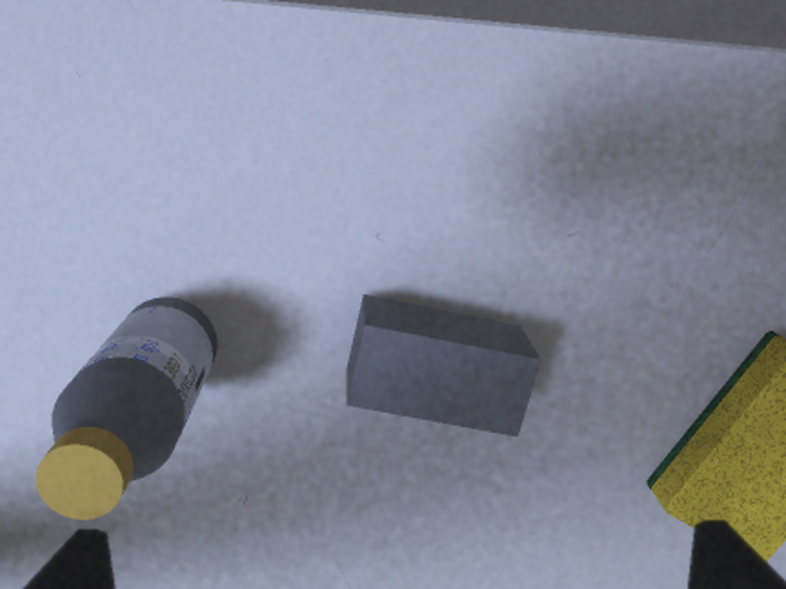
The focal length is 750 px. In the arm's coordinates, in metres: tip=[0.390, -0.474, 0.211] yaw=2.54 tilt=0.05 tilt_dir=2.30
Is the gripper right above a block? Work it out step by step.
Block: pixel (441, 366)
Where the gripper would land: (368, 233)
Gap right in the picture ~ 0.031 m
Gap up in the picture ~ -0.054 m
Picture right, in the arm's axes = (cos(yaw), sin(yaw)) = (cos(2.54), sin(2.54)) = (-0.824, 0.566)
Picture up, in the arm's axes = (-sin(yaw), cos(yaw)) = (-0.566, -0.824)
Move = gap right * picture right + gap up * picture up = 0.031 * (-0.824, 0.566) + (-0.054) * (-0.566, -0.824) = (0.005, 0.062) m
Target = tip + move = (0.390, -0.474) + (0.005, 0.062) = (0.395, -0.412) m
Distance to move = sqrt(0.005**2 + 0.062**2) = 0.062 m
Lined up (within 0.02 m)? 0.062 >= 0.02, so no
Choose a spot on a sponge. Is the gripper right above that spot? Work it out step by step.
Sponge: pixel (768, 446)
Where the gripper would land: (368, 233)
Gap right in the picture ~ 0.206 m
Gap up in the picture ~ -0.113 m
Picture right, in the arm's axes = (cos(yaw), sin(yaw)) = (cos(2.54), sin(2.54)) = (-0.824, 0.566)
Picture up, in the arm's axes = (-sin(yaw), cos(yaw)) = (-0.566, -0.824)
Move = gap right * picture right + gap up * picture up = 0.206 * (-0.824, 0.566) + (-0.113) * (-0.566, -0.824) = (-0.106, 0.210) m
Target = tip + move = (0.390, -0.474) + (-0.106, 0.210) = (0.284, -0.264) m
Distance to move = sqrt((-0.106)**2 + 0.210**2) = 0.235 m
Lined up (within 0.02 m)? 0.235 >= 0.02, so no
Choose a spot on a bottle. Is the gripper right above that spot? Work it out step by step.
Bottle: pixel (126, 408)
Where the gripper would land: (368, 233)
Gap right in the picture ~ -0.095 m
Gap up in the picture ~ -0.040 m
Picture right, in the arm's axes = (cos(yaw), sin(yaw)) = (cos(2.54), sin(2.54)) = (-0.824, 0.566)
Picture up, in the arm's axes = (-sin(yaw), cos(yaw)) = (-0.566, -0.824)
Move = gap right * picture right + gap up * picture up = -0.095 * (-0.824, 0.566) + (-0.040) * (-0.566, -0.824) = (0.101, -0.021) m
Target = tip + move = (0.390, -0.474) + (0.101, -0.021) = (0.491, -0.495) m
Distance to move = sqrt(0.101**2 + (-0.021)**2) = 0.103 m
Lined up (within 0.02 m)? 0.103 >= 0.02, so no
